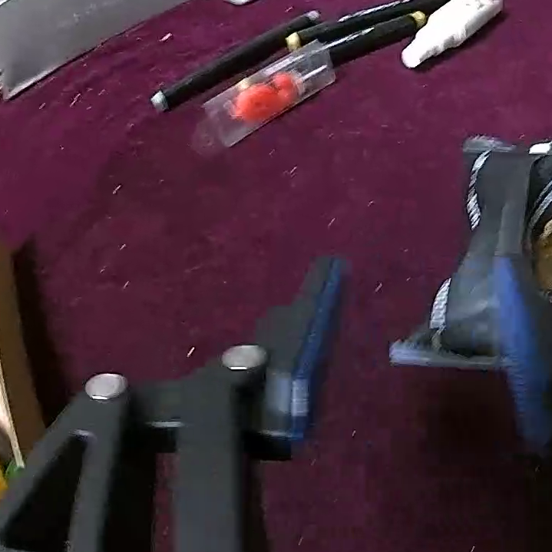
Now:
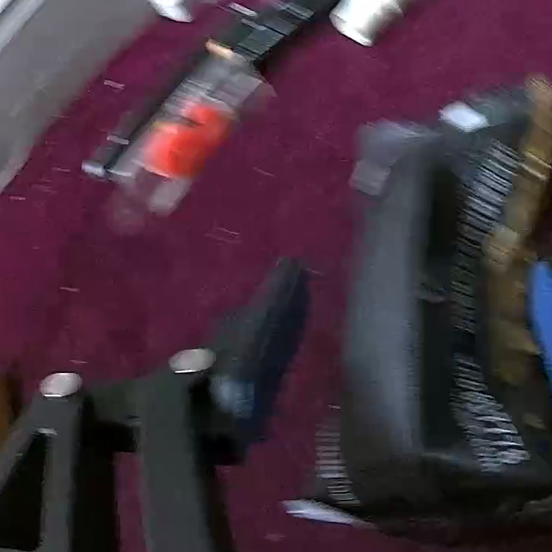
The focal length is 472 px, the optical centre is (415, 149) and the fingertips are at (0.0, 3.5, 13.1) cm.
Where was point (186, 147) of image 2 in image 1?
[263, 101]
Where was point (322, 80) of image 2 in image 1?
[376, 83]
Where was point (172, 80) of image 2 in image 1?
[241, 48]
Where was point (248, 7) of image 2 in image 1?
[312, 10]
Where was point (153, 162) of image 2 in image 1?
[234, 104]
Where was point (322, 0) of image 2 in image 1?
[382, 25]
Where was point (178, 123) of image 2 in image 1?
[262, 81]
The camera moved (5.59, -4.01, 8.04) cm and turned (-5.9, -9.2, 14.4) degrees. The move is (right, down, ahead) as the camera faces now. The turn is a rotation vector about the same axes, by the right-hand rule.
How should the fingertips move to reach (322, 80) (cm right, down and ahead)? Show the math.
Match in image 1: (376, 83)
Lens distortion: small
Without the rotation = (376, 83) rotated by (5.9, 9.2, -14.4) degrees = (430, 36)
Disparity in x = 430 − 322 = 108 px
Pixels from centre = 430 − 415 = 15 px
Depth = (focal length × move right − pixels from centre × move ahead) ÷ disparity = (472 × 5.59 − 15 × 8.04) ÷ 108 = (2638.48 − 120.6) ÷ 108 = 2517.88 ÷ 108 = 23.3 cm
Right of the camera = (x − centre x) × depth ÷ focal length = (322 − 415) × 23.3 ÷ 472 = -4.6 cm
Down from the camera = (y − centre y) × depth ÷ focal length = (80 − 149) × 23.3 ÷ 472 = -3.4 cm
From the fingertips = (right, down, depth) − fingertips = (-4.6, -3.4, 23.3) − (0.0, 3.5, 13.1) = (-4.6, -6.9, 10.2) cm
Is that point where the fingertips would close? no
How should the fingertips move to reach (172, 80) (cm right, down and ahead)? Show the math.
Match in image 1: (241, 48)
Lens distortion: too large to triangulate
Depth ≈ 27.1 cm
Right of the camera ≈ -15.6 cm
Down from the camera ≈ -4.4 cm
From the fingertips = (right, down, depth) − fingertips = (-15.6, -4.4, 27.1) − (0.0, 3.5, 13.1) = (-15.6, -7.9, 14.0) cm
Is that point where the fingertips would close? no
